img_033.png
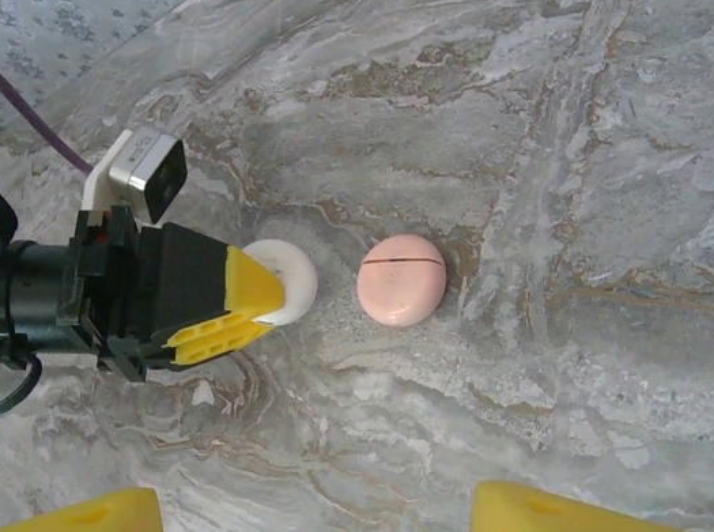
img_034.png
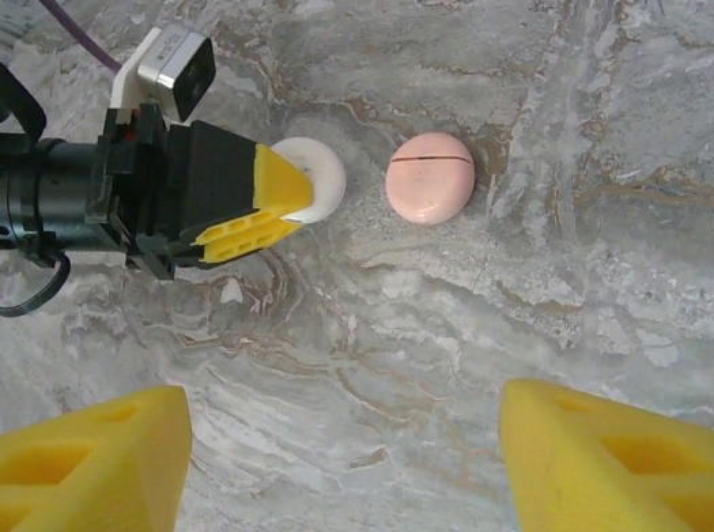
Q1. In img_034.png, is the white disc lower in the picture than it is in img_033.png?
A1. no

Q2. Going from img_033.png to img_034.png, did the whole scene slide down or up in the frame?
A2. up

